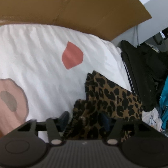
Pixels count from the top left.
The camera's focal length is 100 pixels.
- Which has the larger distance to the camera, the spot at pixel <72, 110> or the spot at pixel <117, 83>?
- the spot at pixel <117, 83>
- does the white bed sheet seen at <36, 54> sit closer to the lens than the spot at pixel <154, 152> does
- nope
- What is the distance between the camera and the spot at pixel <70, 24> in inches?
- approximately 9.6 in
- How far away does the spot at pixel <52, 38> sit from the point where this was shot in inches?
- approximately 7.8 in
- Give the 3D distance separating the white bed sheet seen at <36, 54> and the spot at pixel <117, 83>. Give it in inches.
- approximately 8.6 in
- Could you estimate how far the spot at pixel <39, 61> is from the camera in inches?
- approximately 6.3 in
- What's the camera depth reading for the spot at pixel <149, 84> in inches?
- approximately 13.6 in
